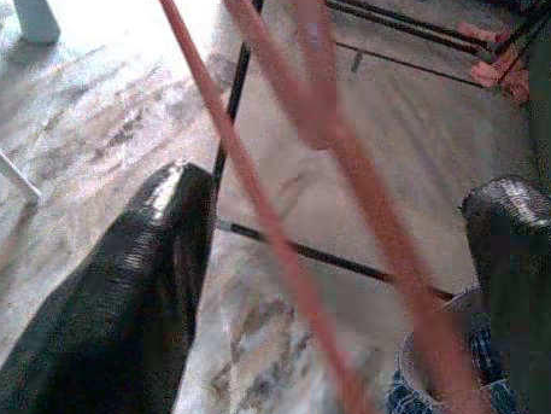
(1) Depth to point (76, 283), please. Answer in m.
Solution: ~0.065 m
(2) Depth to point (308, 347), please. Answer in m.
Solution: ~0.851 m
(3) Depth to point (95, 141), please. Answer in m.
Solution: ~0.999 m
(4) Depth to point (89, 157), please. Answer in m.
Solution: ~0.979 m
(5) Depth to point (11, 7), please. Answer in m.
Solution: ~1.156 m
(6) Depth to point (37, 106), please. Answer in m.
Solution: ~1.024 m
